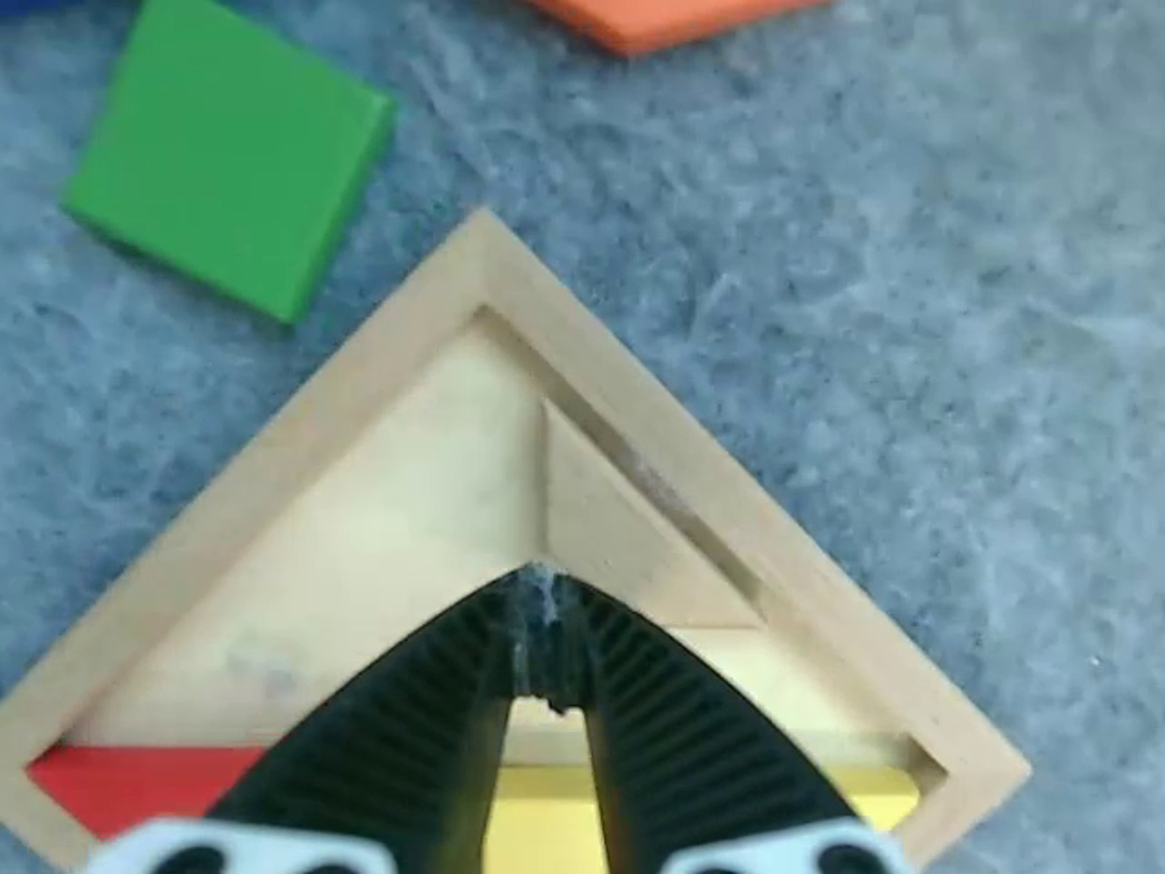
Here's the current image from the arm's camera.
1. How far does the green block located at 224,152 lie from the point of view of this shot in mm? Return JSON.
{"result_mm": 112}
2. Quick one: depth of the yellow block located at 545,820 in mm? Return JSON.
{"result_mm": 126}
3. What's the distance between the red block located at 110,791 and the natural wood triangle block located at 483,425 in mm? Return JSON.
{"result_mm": 80}
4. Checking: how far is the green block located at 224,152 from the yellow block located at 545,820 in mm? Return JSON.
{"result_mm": 107}
